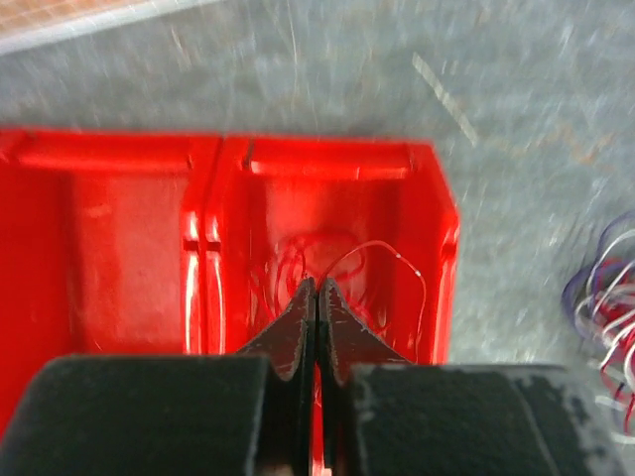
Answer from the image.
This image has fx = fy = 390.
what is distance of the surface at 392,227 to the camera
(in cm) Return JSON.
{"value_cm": 25.7}
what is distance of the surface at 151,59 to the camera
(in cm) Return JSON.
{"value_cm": 23.9}
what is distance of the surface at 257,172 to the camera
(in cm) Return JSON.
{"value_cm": 20.8}
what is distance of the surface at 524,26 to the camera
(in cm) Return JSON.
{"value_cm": 24.7}
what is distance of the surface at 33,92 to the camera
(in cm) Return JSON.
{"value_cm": 23.8}
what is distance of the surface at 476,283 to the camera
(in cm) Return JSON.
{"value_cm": 27.1}
